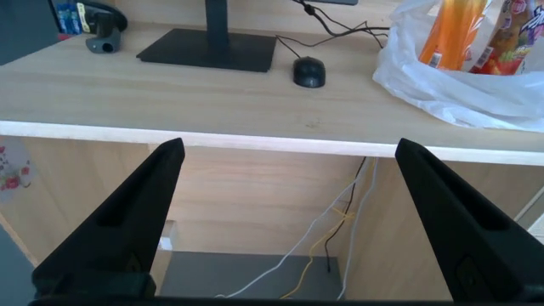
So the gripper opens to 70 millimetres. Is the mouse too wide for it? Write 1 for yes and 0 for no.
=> 0
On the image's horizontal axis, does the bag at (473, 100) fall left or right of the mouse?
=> right
